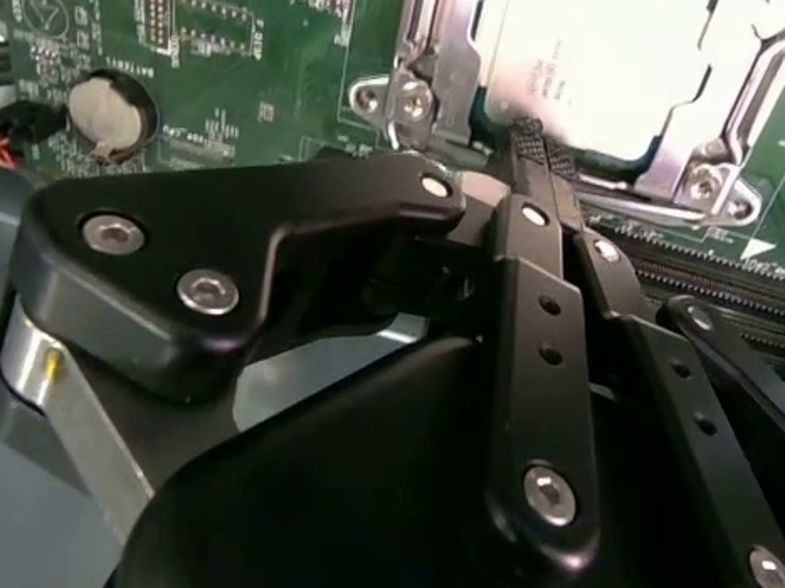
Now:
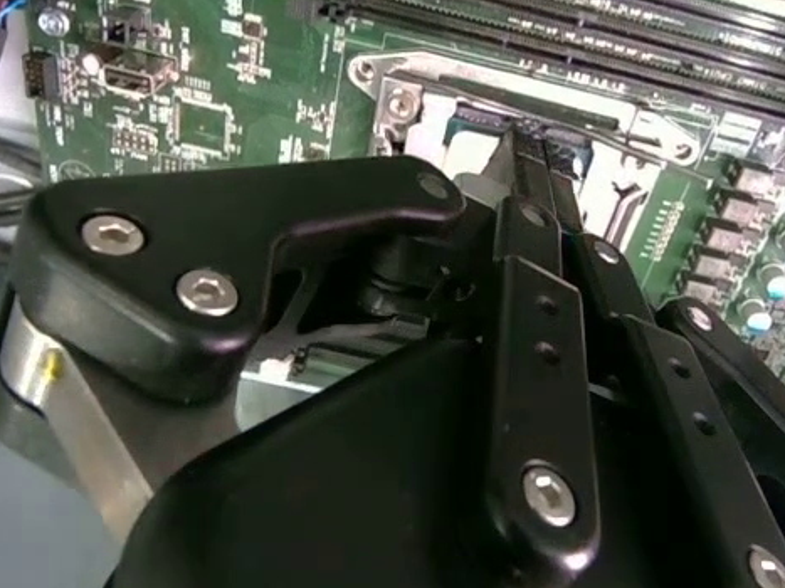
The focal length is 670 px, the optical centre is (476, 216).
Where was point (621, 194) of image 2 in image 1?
[762, 43]
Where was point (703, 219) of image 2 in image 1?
out of view
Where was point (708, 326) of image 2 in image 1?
on the gripper
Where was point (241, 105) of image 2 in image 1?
out of view
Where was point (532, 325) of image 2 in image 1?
on the gripper
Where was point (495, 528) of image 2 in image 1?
on the gripper
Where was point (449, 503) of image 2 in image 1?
on the gripper
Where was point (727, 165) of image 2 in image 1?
out of view
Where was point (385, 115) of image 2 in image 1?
out of view
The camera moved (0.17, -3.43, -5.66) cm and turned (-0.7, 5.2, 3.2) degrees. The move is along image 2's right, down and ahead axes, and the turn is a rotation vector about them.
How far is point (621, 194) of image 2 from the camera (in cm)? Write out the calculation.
Same point in image 1: (762, 43)
Lens distortion: small
Corrected for the turn = (762, 43) rotated by (0.7, -5.2, -3.2) degrees = (684, 26)
Disparity in y = 26 - 194 = -168 px
Pixels from centre = 26 - 216 = -190 px
Depth = (focal length · move down - pixels from centre · move ahead) / disparity = (670 · (-3.43) - (-190) · (-5.66)) / (-168) = (-2298.1 - 1075.4) / (-168) = -3373.5 / (-168) = 20.1 cm
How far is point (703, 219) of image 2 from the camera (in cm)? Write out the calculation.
Same point in image 1: out of view, so can't triangulate
Depth by eye ≈ 20.6 cm
